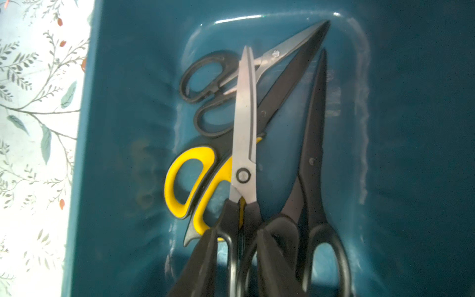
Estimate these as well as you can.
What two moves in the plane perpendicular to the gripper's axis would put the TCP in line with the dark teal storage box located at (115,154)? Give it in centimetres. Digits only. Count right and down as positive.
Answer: -7.2, -4.0
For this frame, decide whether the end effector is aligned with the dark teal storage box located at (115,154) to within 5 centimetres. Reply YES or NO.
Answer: NO
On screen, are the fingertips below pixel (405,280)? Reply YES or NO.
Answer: NO
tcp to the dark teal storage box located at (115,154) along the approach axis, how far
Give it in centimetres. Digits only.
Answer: 2.3
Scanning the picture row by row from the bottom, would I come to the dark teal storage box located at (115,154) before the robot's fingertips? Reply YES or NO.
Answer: NO
